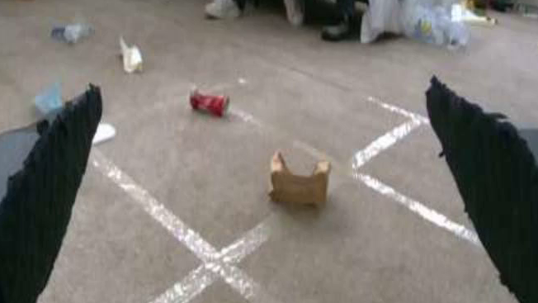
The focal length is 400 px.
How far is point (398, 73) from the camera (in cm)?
211.4
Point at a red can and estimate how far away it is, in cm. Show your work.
Pixel: (209, 102)
Edges: (188, 100), (228, 107)
Size in pixels = √((228 - 188)² + (107 - 100)²) = 41 px
Physical size ≈ 14.0 cm
Distance = focal length · physical size / size in pixels = 400 · 14.0 / 41 = 136.6 cm
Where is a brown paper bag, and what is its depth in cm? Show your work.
Pixel: (299, 181)
Edges: (270, 176), (327, 185)
Size in pixels = √((327 - 270)² + (185 - 176)²) = 58 px
Physical size ≈ 13.6 cm
Distance = focal length · physical size / size in pixels = 400 · 13.6 / 58 = 93.8 cm
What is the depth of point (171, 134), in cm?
122.3
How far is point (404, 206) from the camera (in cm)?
103.9
